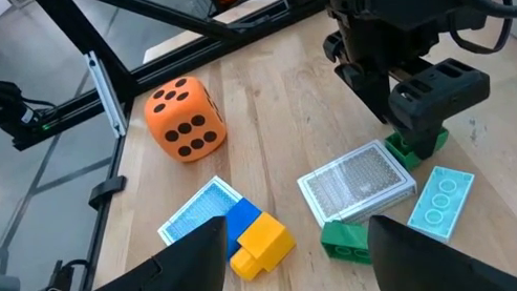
Q1. If I nudge the yellow brick at (266, 241) away from the orange die at (187, 127), which way does it travel in the photo, right or left?
A1. right

Q2. The yellow brick at (266, 241) is smaller than the orange die at (187, 127) in real life: true or false?
A2. true

Q3. Lit by the same flash from equal distance, which of the yellow brick at (266, 241) or the orange die at (187, 127) would block more of the light?
A3. the orange die

Q4. Put a dot at the midpoint of the yellow brick at (266, 241) and the orange die at (187, 127): is the yellow brick at (266, 241) to the dot's right or left?
A4. right

